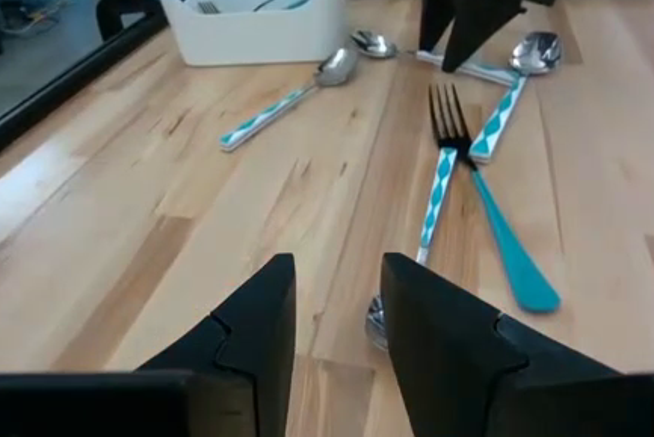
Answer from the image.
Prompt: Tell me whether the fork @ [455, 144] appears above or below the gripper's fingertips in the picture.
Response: above

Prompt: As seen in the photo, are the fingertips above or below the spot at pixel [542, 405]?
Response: above

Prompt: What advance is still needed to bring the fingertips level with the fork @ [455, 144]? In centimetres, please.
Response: 24.9 centimetres

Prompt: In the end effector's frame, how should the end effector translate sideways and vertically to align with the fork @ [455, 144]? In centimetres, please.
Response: right: 10.6 centimetres and down: 3.4 centimetres

